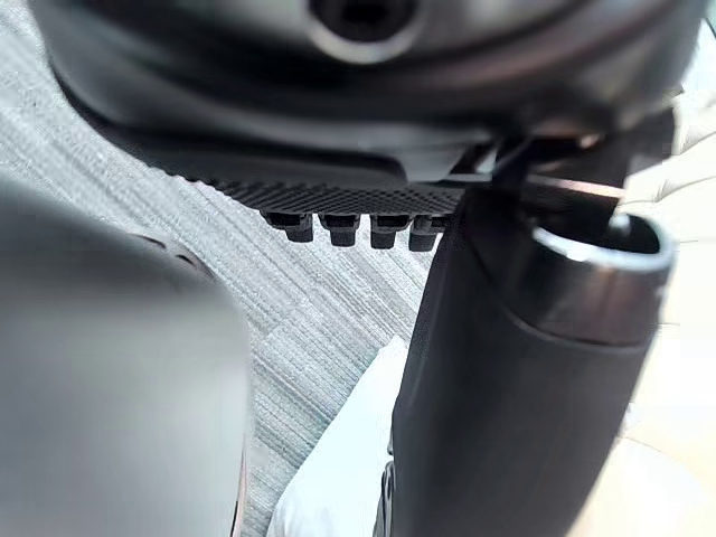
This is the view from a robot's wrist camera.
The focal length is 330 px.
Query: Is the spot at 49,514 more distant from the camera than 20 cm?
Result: No
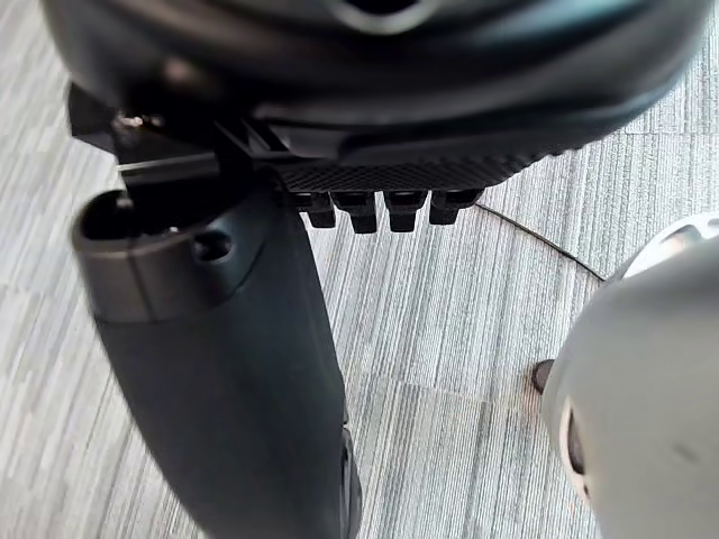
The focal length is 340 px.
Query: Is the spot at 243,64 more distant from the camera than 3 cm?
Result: Yes
